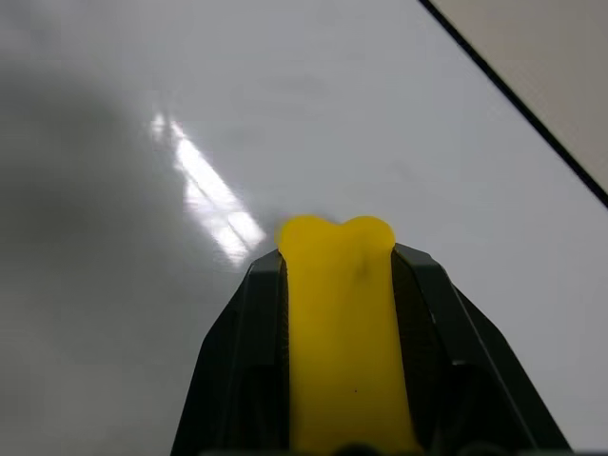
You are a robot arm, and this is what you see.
farthest of the eraser near (x=337, y=323) and pixel (x=480, y=349): eraser near (x=337, y=323)
more distant: pixel (x=485, y=364) or pixel (x=362, y=253): pixel (x=362, y=253)
further back: pixel (x=226, y=135) or pixel (x=441, y=333): pixel (x=226, y=135)
